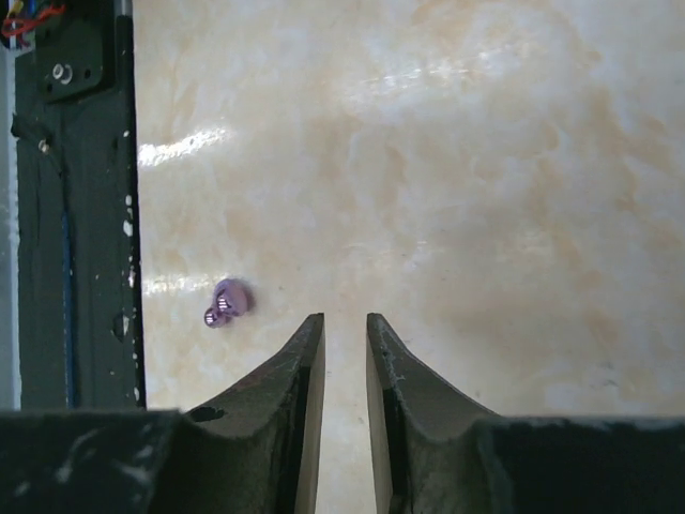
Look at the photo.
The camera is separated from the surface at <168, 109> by 298 millimeters.
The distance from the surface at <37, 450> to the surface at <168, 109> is 300 millimeters.
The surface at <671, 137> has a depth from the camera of 177 millimeters.
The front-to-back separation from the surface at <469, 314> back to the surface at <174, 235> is 82 millimeters.
